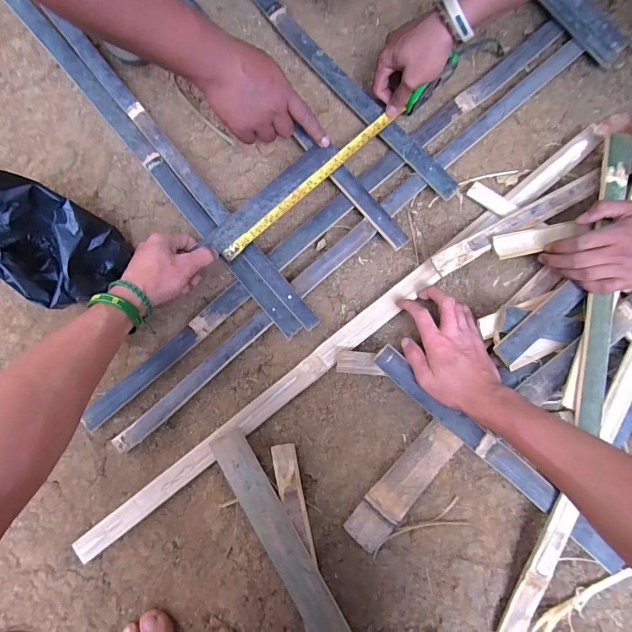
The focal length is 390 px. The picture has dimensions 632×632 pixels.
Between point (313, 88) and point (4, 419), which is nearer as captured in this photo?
point (4, 419)

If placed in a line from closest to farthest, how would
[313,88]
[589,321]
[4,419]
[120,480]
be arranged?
1. [4,419]
2. [589,321]
3. [120,480]
4. [313,88]

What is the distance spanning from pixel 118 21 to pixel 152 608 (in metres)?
0.65

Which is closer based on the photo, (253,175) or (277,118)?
(277,118)

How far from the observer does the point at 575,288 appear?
0.48 m

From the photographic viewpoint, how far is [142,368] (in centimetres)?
50.7

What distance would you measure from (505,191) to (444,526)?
0.46 m

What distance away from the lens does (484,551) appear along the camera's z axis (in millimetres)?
494

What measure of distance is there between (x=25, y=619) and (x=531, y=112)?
97.8 centimetres

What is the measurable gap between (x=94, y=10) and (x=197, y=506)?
54.3cm

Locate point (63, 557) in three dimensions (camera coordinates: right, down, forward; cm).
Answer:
(-32.6, 31.3, 49.9)

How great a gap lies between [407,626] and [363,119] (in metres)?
0.67

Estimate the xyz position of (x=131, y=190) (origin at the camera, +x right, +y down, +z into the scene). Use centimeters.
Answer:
(-26.4, -17.9, 55.1)

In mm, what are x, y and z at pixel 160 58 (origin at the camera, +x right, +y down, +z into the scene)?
(-156, -259, 388)

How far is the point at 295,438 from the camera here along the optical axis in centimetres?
51.7

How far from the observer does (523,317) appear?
0.47 m

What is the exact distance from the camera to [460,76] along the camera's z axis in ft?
1.87

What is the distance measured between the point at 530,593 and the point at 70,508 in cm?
59.2

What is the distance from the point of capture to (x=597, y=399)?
44.2 centimetres

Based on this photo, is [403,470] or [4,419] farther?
[403,470]

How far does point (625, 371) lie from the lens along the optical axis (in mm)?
475

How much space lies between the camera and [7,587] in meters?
0.51

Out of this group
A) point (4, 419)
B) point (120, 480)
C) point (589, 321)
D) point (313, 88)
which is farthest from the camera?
point (313, 88)
